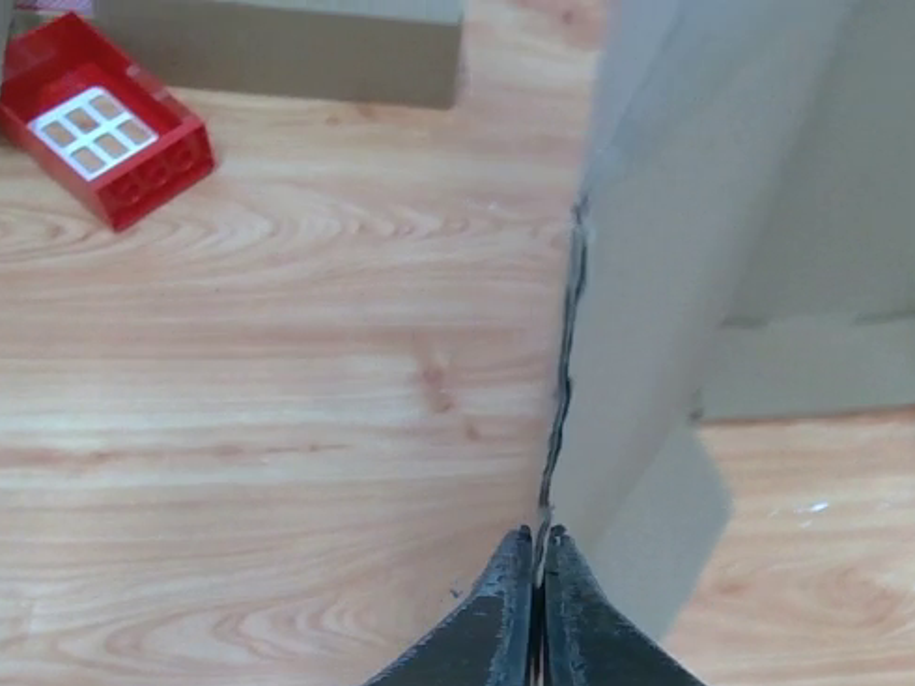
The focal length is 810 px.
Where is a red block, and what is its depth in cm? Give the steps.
Pixel: (84, 111)
Edge pixels: (48, 173), (144, 71)
Span in the image = √((144 − 48)² + (173 − 71)²) = 140 px
Actual span ≈ 7.1 cm
Distance from the camera = focal length × actual span / span in the image = 810 × 7.1 / 140 = 41.1 cm
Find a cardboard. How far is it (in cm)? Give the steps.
Pixel: (365, 51)
Edge pixels: (129, 54), (460, 54)
Span in the image = 460 − 129 = 331 px
Actual span ≈ 17.2 cm
Distance from the camera = focal length × actual span / span in the image = 810 × 17.2 / 331 = 42.1 cm
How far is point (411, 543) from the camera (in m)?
0.375
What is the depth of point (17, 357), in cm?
36.8
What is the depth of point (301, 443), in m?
0.381
